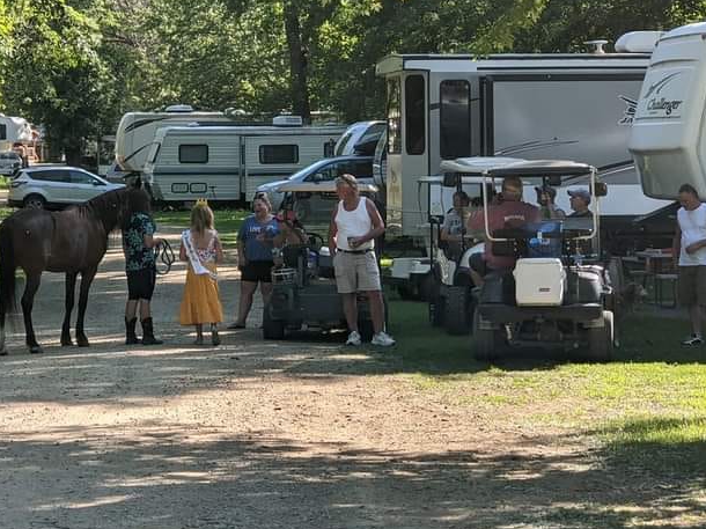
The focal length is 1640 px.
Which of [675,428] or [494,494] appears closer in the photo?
[494,494]

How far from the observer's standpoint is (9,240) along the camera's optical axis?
16373 mm

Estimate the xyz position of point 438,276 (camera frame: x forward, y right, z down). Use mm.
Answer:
(18602, 961, 131)

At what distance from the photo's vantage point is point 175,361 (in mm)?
15444

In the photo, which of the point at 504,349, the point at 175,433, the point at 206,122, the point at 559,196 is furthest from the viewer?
the point at 206,122

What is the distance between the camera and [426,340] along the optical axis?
672 inches

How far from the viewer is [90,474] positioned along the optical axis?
31.1ft

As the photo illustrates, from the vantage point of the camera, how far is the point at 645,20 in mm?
34239

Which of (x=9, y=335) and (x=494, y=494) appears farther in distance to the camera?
(x=9, y=335)

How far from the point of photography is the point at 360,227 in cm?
1650

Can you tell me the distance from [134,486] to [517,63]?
647 inches

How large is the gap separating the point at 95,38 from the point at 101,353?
20.0 meters

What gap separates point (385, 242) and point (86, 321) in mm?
10686

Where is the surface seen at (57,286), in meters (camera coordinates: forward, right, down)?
(25.94, -4.71, 0.35)

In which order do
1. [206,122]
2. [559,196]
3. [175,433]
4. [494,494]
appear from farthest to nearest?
[206,122] → [559,196] → [175,433] → [494,494]

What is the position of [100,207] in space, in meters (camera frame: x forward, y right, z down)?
(17.31, -2.69, -0.60)

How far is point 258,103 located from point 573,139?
36.6 m

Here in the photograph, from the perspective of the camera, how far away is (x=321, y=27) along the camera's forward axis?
136 ft

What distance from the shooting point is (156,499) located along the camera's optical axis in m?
8.77

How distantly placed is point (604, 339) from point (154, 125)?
136 ft

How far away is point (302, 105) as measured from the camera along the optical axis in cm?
4948

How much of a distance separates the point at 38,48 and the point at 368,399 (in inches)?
898

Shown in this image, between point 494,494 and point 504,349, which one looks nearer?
point 494,494
